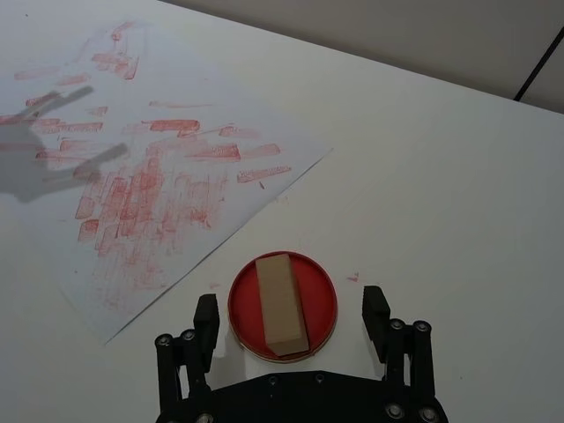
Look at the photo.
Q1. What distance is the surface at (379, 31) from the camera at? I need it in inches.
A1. 12.5 in

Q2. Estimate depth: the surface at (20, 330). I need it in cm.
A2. 22.6 cm

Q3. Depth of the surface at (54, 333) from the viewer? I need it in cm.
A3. 22.4 cm

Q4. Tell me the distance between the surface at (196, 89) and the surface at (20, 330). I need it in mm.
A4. 227 mm

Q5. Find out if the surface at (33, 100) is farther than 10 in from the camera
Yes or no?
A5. yes

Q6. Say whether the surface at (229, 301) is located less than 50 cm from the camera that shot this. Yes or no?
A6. yes

